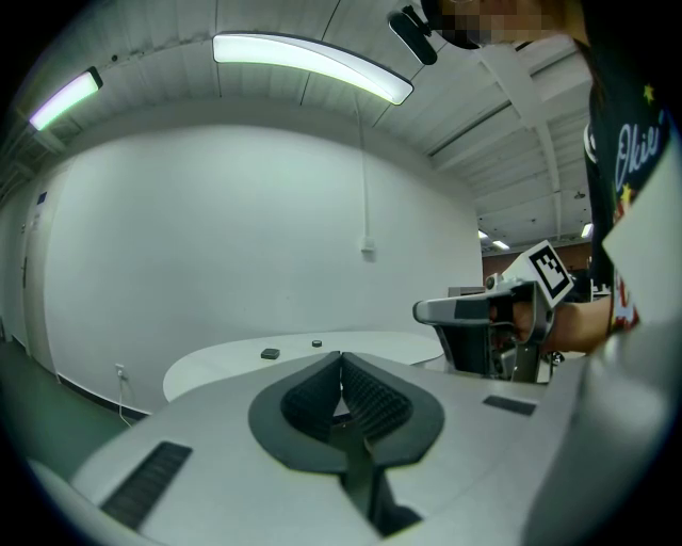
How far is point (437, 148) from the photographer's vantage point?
1.294m

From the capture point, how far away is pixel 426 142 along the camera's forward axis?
4.107 feet

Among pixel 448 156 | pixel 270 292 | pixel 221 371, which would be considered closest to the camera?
pixel 221 371

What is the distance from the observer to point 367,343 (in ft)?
2.608

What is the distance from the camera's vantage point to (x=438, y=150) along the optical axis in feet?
4.314

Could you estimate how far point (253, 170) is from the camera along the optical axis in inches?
32.49

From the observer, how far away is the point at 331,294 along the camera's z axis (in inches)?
39.13

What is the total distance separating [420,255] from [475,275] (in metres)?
1.098

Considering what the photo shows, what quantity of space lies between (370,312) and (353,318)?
0.134 m

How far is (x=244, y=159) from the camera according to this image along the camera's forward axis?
80.2 centimetres

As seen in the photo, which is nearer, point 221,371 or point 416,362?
point 221,371

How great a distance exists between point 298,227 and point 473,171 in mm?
2317

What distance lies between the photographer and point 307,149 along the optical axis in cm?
95.1

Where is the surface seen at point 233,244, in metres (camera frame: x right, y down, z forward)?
(-0.591, -0.165, 0.796)

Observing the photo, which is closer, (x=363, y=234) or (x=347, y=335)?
(x=347, y=335)

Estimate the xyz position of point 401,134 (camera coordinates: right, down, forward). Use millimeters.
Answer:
(607, -1375, 1229)

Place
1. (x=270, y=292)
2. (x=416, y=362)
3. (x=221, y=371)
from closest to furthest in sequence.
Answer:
(x=221, y=371) < (x=416, y=362) < (x=270, y=292)

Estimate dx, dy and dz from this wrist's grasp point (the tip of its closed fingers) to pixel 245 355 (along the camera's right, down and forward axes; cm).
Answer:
(-40.4, 29.1, 46.9)

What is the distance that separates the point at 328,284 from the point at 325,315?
19.4 centimetres

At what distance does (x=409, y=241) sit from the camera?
123.8 cm

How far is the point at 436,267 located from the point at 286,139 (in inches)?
63.41

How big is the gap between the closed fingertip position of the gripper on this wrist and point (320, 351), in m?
0.664

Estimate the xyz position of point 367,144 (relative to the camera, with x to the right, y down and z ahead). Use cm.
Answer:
(23.3, -109.7, 112.8)

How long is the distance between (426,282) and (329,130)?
1492 mm

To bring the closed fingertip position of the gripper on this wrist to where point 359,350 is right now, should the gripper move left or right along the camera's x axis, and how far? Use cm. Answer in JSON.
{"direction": "right", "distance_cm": 8.8}

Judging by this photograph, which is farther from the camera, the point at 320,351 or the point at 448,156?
the point at 448,156

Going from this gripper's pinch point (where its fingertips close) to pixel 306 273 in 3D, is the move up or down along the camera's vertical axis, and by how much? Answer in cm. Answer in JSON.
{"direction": "up", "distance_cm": 5.8}
